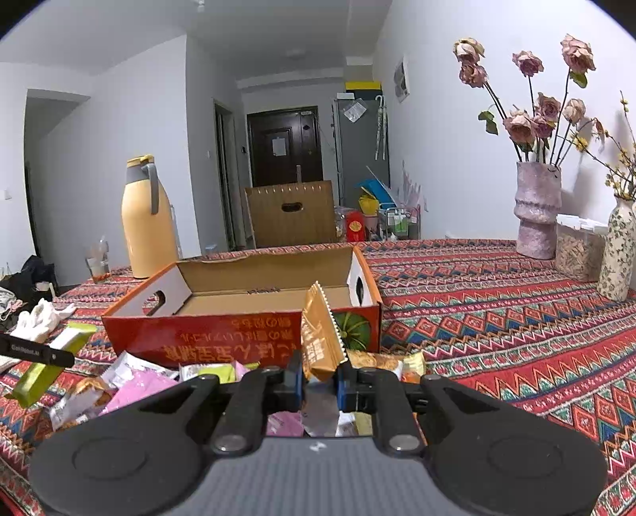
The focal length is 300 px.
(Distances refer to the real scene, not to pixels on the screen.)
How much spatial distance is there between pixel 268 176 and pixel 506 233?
4.441 meters

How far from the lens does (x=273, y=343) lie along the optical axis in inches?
11.52

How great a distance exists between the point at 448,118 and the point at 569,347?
146.8 centimetres

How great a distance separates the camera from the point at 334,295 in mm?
485

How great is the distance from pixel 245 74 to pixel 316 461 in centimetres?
510.8

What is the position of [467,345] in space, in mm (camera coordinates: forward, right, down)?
(313, 175, 70)

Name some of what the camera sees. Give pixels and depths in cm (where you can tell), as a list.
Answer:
- jar (576,249)
- orange-brown snack packet (320,337)
- open red cardboard box (238,341): 29.2 cm

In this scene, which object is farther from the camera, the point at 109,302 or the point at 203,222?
the point at 203,222

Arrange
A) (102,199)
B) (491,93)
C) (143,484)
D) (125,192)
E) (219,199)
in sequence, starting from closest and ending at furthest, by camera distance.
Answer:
(143,484) < (491,93) < (125,192) < (102,199) < (219,199)

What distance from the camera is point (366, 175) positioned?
301.2 centimetres

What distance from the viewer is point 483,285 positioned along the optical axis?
471 millimetres

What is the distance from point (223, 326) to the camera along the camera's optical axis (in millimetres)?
285

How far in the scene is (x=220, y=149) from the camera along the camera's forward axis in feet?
11.348

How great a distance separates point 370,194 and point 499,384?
8.926ft

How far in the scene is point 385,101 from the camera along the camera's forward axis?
2649 millimetres

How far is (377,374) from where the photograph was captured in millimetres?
98

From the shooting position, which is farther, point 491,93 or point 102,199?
point 102,199

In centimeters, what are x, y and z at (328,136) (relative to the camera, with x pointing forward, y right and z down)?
(447.8, 16.0, -249.7)
